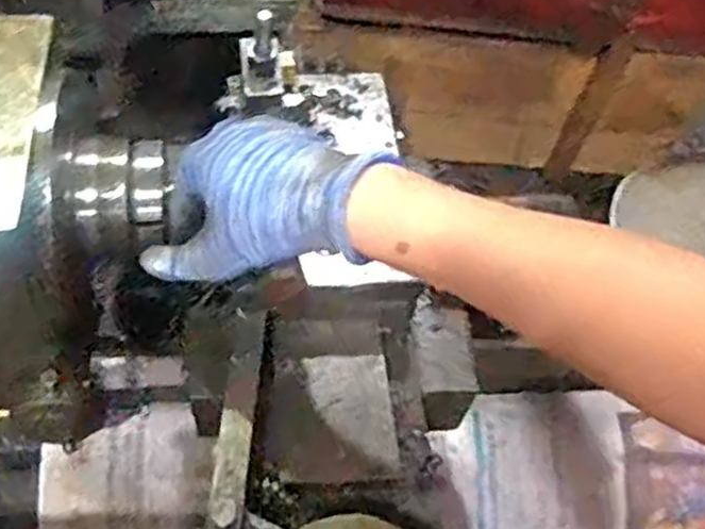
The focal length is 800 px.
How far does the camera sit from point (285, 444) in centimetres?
46.8

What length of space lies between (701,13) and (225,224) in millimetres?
449

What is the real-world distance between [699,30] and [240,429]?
47.9 cm

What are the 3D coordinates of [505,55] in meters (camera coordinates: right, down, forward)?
(0.127, -0.179, 0.694)

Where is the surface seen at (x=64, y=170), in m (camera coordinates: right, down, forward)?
(-0.165, -0.053, 0.434)

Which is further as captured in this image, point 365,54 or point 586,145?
point 586,145

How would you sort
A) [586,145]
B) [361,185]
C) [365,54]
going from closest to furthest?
[361,185] → [365,54] → [586,145]

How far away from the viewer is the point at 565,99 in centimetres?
72.9

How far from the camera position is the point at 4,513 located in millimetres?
602

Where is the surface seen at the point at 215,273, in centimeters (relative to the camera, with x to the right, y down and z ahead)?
(-7.1, 0.4, 40.3)

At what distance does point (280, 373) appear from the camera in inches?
18.96

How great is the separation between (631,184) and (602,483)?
0.222 metres

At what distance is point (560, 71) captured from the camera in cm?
70.6

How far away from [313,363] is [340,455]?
0.056 meters

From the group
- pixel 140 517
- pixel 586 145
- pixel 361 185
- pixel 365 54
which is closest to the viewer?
pixel 361 185

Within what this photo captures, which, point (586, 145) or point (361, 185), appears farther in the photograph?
point (586, 145)

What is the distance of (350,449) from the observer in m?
0.470

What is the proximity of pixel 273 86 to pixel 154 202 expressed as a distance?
128mm

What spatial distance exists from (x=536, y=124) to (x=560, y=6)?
0.403 feet

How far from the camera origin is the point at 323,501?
1.505ft

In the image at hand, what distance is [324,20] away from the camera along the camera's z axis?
2.153ft

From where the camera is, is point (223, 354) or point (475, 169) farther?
point (475, 169)

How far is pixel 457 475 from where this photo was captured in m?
0.614
